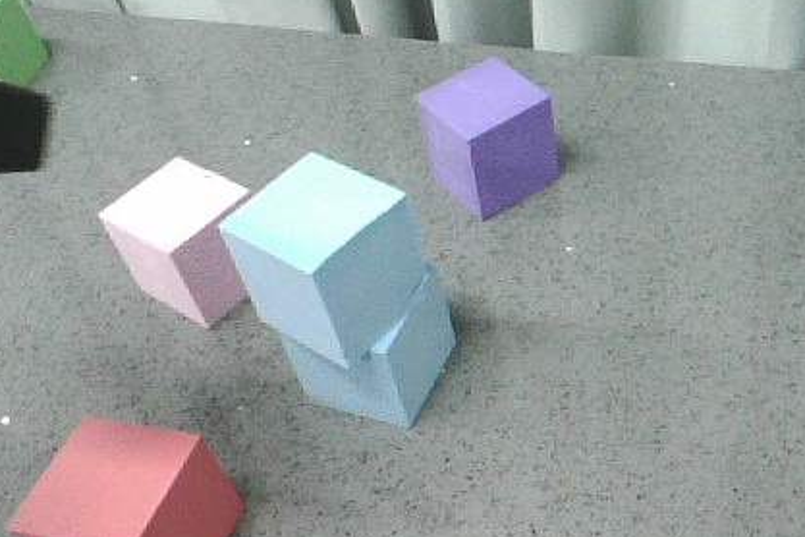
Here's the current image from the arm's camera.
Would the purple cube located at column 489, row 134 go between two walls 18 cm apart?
yes
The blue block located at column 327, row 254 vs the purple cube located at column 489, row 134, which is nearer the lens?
blue block
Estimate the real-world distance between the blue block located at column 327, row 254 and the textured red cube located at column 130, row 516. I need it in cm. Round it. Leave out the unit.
13
